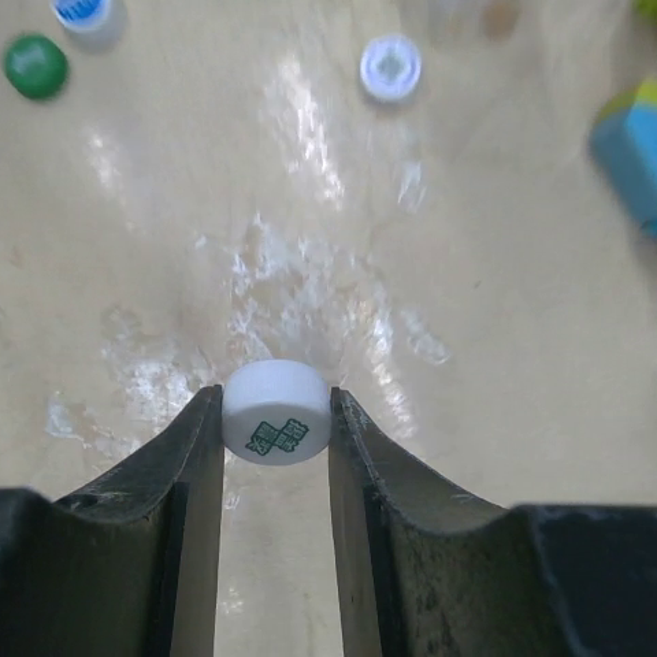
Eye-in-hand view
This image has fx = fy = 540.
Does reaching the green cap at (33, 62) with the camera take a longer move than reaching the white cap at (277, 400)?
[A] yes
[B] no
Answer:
[A]
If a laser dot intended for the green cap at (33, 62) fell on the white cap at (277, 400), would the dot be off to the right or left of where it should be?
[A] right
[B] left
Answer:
[A]
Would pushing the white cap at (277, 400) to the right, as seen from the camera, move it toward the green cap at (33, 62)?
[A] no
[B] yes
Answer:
[A]
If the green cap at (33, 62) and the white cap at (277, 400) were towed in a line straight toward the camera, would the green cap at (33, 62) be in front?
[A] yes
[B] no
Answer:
[B]
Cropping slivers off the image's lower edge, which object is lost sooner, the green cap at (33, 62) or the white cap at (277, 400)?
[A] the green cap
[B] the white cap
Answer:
[B]
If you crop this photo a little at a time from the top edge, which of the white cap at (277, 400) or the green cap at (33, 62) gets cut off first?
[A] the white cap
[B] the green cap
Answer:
[B]
